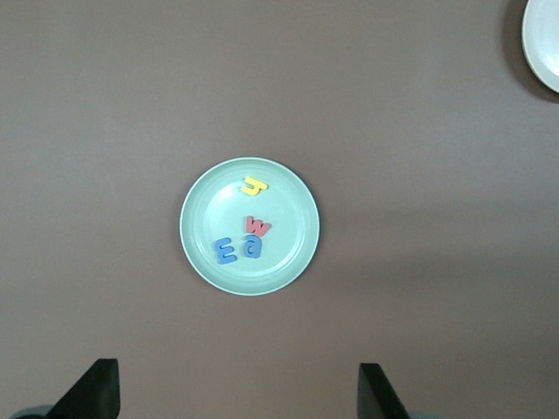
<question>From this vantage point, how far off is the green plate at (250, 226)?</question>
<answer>Looks like 600 mm.</answer>
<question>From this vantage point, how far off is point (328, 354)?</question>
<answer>Looks like 625 mm.</answer>
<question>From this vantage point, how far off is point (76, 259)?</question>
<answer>Looks like 600 mm.</answer>
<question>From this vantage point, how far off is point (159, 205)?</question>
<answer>Looks like 598 mm.</answer>
